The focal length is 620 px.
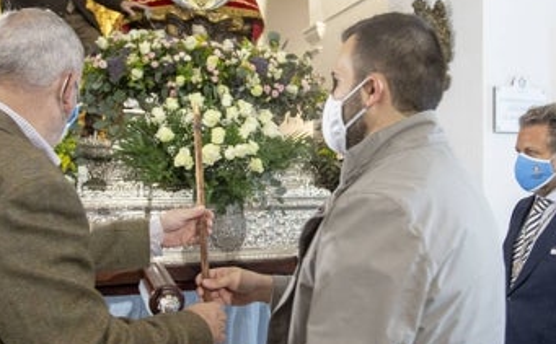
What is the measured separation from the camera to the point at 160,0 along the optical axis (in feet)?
16.3

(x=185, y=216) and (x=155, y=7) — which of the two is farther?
(x=155, y=7)

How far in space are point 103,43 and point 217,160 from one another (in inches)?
46.8

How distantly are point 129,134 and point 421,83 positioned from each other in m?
2.14

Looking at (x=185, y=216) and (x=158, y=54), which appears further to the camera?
(x=158, y=54)

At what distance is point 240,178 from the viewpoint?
3.23m

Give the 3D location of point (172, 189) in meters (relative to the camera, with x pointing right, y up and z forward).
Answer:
(-0.56, -0.09, 3.38)

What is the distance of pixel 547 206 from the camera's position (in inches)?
108

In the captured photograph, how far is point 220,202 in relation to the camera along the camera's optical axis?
10.8ft

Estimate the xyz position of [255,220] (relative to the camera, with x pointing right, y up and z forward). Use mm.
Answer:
(-125, -271, 3541)

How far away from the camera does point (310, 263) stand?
1.55 metres

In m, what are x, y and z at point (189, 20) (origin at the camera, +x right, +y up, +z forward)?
(-0.70, 1.21, 4.94)

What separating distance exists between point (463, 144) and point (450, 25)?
0.73m

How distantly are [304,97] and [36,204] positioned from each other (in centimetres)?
268

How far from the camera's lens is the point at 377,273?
1294mm

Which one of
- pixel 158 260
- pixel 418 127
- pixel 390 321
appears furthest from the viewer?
pixel 158 260

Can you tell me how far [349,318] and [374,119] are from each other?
0.53 m

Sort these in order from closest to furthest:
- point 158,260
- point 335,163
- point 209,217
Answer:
point 209,217 < point 158,260 < point 335,163

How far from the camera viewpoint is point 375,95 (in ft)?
5.18

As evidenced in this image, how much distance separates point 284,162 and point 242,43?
101 centimetres

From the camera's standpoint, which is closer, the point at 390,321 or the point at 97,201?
the point at 390,321

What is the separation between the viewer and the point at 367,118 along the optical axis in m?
1.61

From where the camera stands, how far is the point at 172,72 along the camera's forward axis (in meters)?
3.67
